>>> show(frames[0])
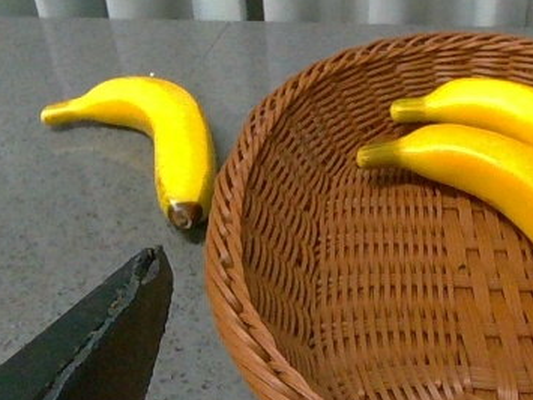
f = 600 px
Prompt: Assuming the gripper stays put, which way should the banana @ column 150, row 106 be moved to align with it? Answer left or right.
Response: right

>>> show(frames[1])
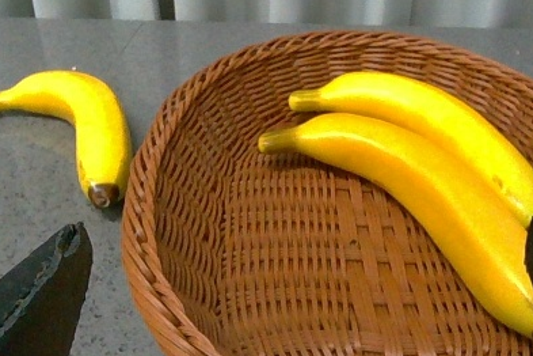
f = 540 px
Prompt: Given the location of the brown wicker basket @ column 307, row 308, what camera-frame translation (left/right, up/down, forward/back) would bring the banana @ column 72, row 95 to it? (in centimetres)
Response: right 16.2, down 11.0, back 13.9

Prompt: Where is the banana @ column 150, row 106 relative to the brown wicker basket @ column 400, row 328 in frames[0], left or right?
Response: left

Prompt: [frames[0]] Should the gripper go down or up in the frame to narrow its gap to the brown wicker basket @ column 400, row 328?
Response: down

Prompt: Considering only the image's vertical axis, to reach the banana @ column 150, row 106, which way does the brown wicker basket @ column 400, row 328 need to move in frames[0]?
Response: up

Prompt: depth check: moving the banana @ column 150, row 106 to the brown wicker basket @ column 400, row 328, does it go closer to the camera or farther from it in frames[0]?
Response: closer

